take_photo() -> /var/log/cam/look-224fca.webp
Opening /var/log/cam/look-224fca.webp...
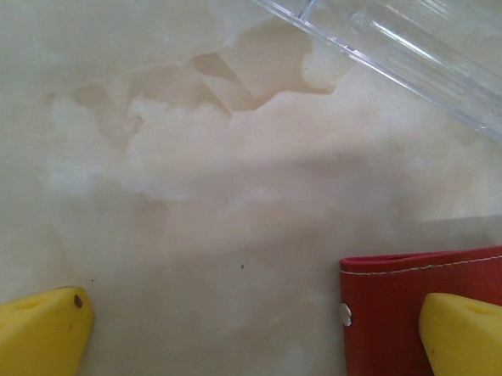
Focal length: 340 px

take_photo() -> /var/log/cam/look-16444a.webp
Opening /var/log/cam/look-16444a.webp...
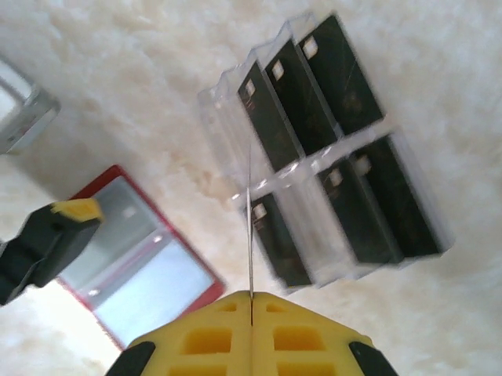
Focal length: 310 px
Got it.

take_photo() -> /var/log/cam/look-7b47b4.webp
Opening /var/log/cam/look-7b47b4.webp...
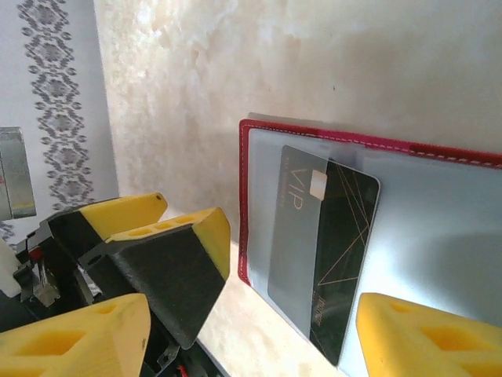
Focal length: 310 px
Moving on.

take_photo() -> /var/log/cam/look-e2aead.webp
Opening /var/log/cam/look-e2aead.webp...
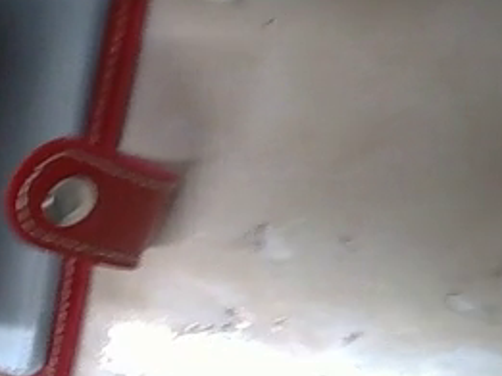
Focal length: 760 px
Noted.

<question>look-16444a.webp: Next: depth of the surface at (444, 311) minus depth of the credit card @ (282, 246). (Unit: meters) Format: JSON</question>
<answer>{"answer_m": 0.050}</answer>
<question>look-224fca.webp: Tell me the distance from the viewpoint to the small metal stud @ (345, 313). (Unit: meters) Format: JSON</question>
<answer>{"answer_m": 0.101}</answer>
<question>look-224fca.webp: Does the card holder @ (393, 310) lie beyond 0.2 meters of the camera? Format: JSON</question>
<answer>{"answer": false}</answer>
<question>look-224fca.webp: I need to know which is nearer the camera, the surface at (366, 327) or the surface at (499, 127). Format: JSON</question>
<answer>{"answer": "surface at (366, 327)"}</answer>
